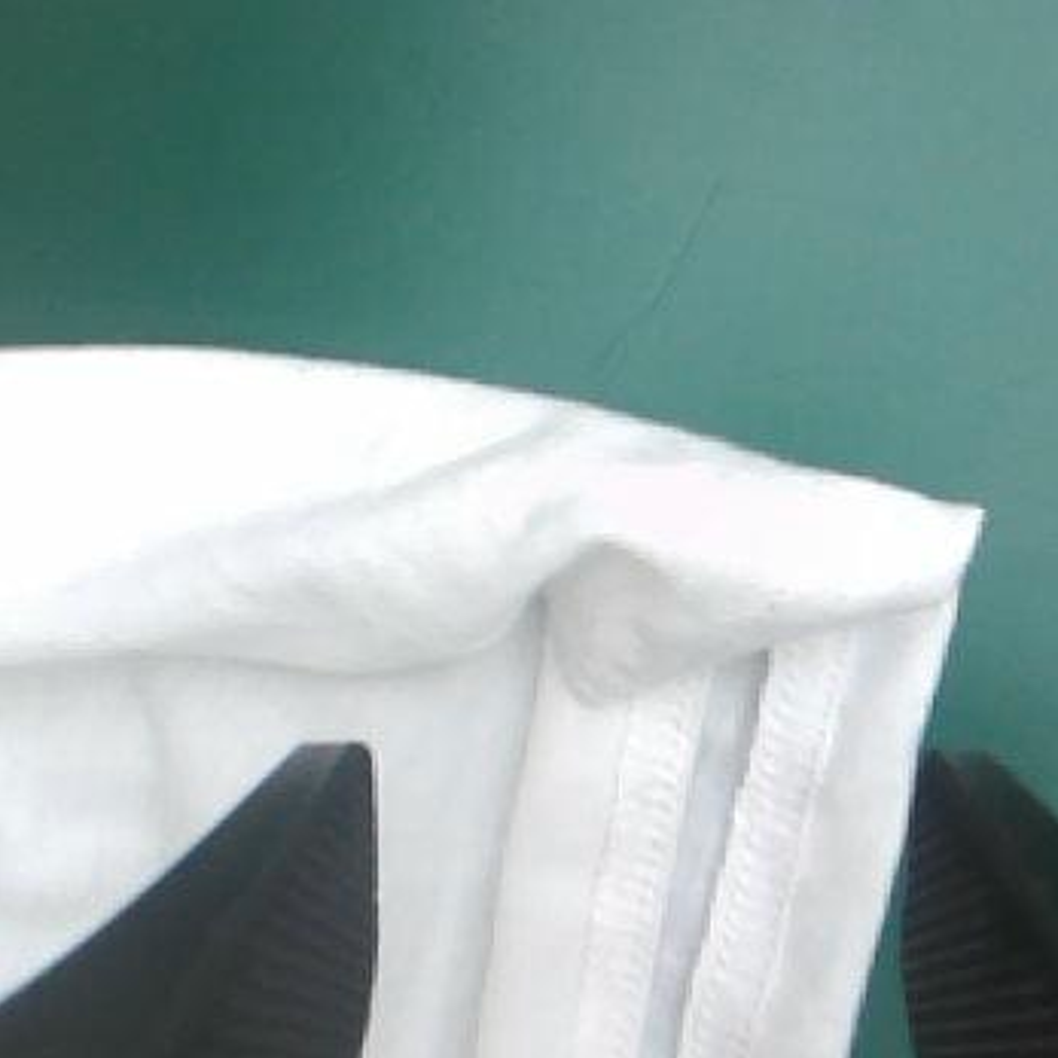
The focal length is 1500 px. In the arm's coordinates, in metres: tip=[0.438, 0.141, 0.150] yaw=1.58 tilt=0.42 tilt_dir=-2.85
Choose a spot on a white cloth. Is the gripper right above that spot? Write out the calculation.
White cloth: pixel (1, 614)
Where the gripper would land: (692, 749)
Error right in the image ≈ -0.086 m
Error up in the image ≈ 0.014 m
Image right, in the arm's axes = (cos(yaw), sin(yaw)) = (cos(1.58), sin(1.58)) = (-0.009, 1.000)
Image up, in the arm's axes = (-sin(yaw), cos(yaw)) = (-1.000, -0.009)
Move = error right · image right + error up · image up = -0.086 · (-0.009, 1.000) + 0.014 · (-1.000, -0.009) = (-0.013, -0.086) m
Goal = tip + move = (0.438, 0.141) + (-0.013, -0.086) = (0.425, 0.055) m
Distance to move = √((-0.013)² + (-0.086)²) = 0.087 m
Lined up (within 0.02 m)? 0.087 ≥ 0.02, so no
